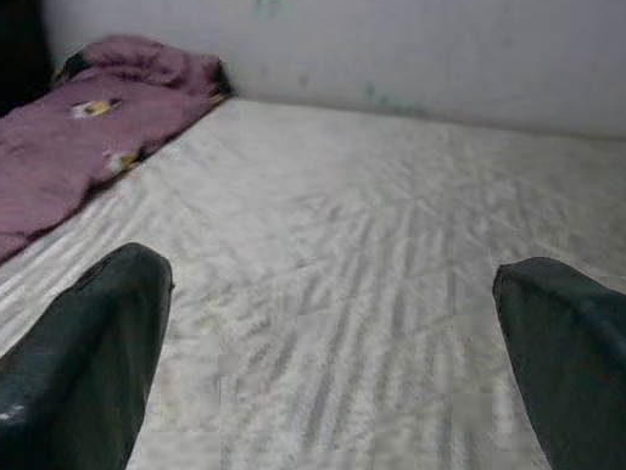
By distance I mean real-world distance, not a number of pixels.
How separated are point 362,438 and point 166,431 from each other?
0.676 ft

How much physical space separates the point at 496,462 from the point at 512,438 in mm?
38

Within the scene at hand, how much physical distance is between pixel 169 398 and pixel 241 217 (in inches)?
15.71

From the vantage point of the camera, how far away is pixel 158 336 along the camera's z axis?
95 mm

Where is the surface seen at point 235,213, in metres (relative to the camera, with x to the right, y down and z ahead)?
(-0.140, -0.038, 0.890)

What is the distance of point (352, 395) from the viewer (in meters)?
0.56

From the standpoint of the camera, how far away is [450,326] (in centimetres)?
66.8

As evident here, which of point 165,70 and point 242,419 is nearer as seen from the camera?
point 242,419

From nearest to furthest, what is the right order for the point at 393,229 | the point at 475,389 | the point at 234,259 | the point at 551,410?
1. the point at 551,410
2. the point at 475,389
3. the point at 234,259
4. the point at 393,229

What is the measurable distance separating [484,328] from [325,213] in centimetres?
35.0

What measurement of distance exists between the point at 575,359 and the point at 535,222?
0.91 metres

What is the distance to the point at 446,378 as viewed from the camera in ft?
1.94

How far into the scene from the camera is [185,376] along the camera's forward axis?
0.57 m

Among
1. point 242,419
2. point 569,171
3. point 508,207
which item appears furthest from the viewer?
point 569,171

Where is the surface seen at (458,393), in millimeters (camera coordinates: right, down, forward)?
(167, 183, 574)

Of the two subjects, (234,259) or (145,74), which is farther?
(145,74)

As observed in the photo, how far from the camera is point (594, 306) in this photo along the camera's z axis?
0.07 metres

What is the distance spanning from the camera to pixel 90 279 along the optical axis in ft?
0.26

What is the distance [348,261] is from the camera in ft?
2.56

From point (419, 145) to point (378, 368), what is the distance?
0.72m

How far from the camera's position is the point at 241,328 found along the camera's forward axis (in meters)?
0.65

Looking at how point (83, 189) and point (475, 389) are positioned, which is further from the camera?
point (83, 189)

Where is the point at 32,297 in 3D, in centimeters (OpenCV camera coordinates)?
(-39.5, 8.8, 68.3)
